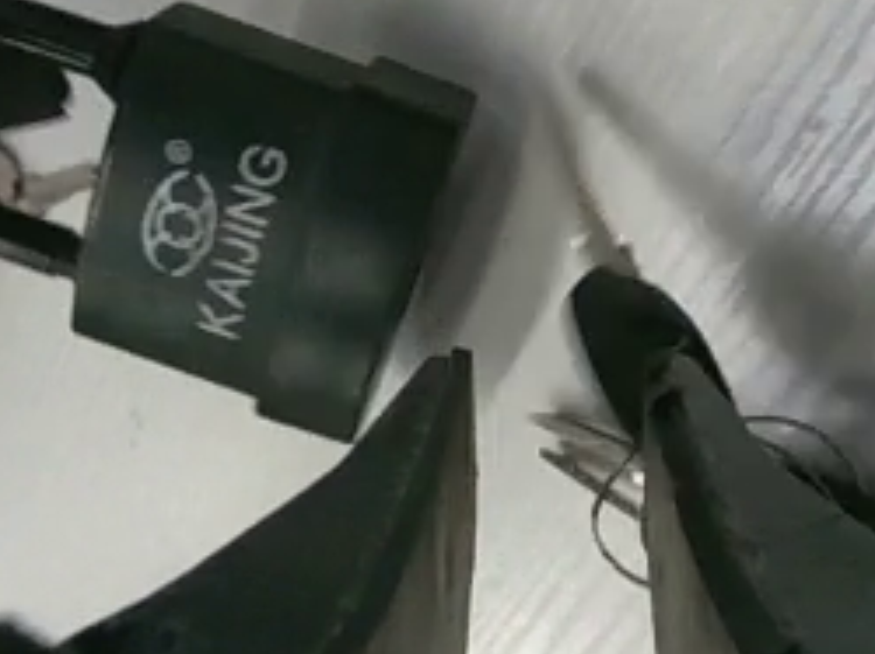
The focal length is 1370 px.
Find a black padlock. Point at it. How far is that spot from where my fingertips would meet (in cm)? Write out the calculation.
Where the fingertips would meet: at (560, 379), depth ≈ 14.9 cm
Black padlock: at (271, 183), depth ≈ 19.7 cm
Forward = object depth − fingertip depth = 19.7 − 14.9 = 4.8 cm
Right of the fingertips ≈ -4.2 cm
Down from the fingertips ≈ -2.3 cm
Distance = √(forward² + right² + down²) = √(4.8² + (-4.2)² + (-2.3)²) = 6.8 cm
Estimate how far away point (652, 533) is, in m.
0.145
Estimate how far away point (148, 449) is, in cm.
28.1
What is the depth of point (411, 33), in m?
0.219
